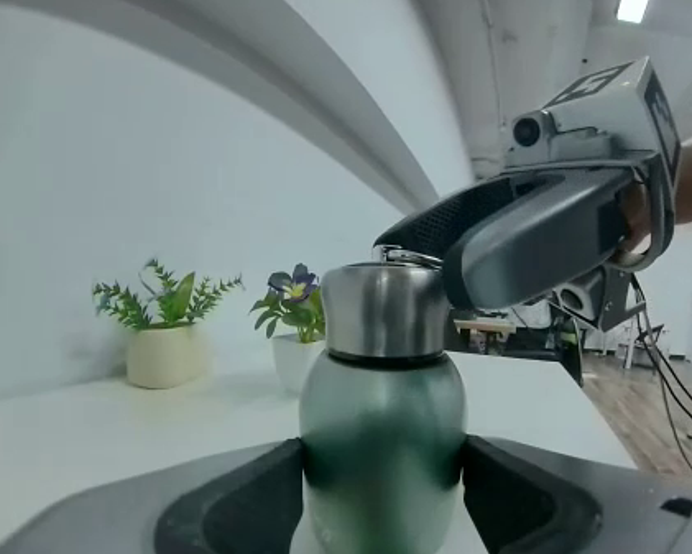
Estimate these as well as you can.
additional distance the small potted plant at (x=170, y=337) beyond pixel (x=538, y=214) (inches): 9.3
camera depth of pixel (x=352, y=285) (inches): 3.1
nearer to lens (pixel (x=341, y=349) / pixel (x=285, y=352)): pixel (x=341, y=349)
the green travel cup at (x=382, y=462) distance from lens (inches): 2.4
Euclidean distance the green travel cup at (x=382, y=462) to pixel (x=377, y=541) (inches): 1.5
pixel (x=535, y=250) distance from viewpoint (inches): 2.6
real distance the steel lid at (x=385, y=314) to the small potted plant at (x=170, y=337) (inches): 13.6
